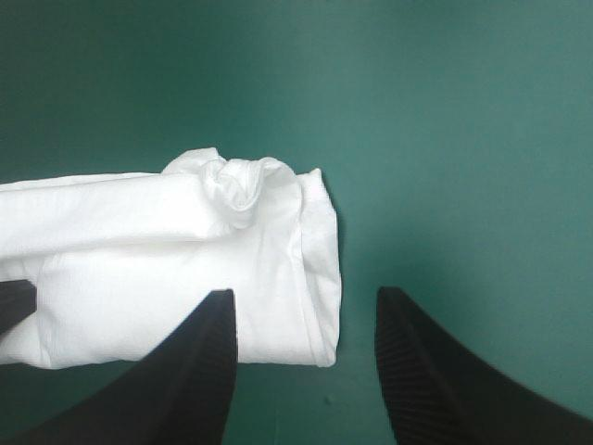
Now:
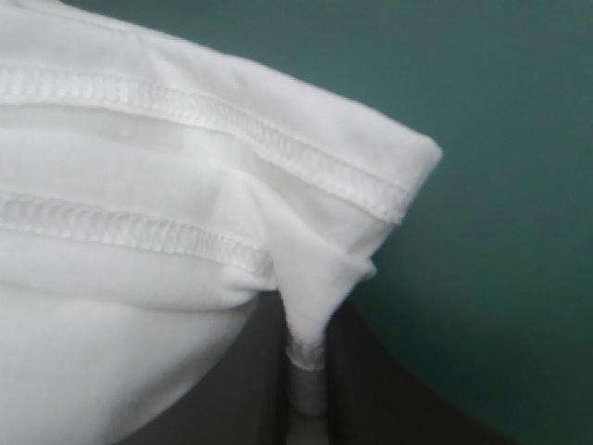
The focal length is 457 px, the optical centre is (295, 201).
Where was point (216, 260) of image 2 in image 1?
out of view
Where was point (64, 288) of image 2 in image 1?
out of view
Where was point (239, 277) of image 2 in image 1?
out of view
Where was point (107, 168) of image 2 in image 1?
out of view
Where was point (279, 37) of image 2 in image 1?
out of view
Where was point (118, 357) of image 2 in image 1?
out of view
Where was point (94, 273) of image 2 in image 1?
out of view
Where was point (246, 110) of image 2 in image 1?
out of view
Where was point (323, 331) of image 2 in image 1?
on the gripper
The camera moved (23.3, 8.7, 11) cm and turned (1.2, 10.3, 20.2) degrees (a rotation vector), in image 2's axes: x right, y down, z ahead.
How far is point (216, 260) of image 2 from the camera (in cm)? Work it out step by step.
In image 1: out of view, so can't triangulate
Depth ≈ 11.9 cm
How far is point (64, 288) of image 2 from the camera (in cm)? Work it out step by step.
In image 1: out of view, so can't triangulate
Depth ≈ 11.7 cm
